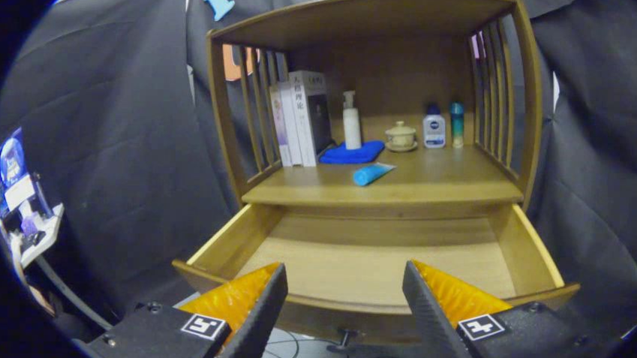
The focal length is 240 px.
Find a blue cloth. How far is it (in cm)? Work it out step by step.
Pixel: (335, 154)
Edge pixels: (321, 157), (381, 150)
Apparent size = √((381 − 321)² + (157 − 150)²) = 60 px
Actual size ≈ 15.8 cm
Distance = focal length × actual size ÷ apparent size = 240 × 15.8 ÷ 60 = 63.2 cm
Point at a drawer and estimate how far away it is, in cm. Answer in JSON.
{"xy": [345, 252], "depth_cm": 43.3}
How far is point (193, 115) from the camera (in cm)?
108.6
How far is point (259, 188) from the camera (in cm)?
48.8
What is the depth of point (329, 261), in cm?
41.1
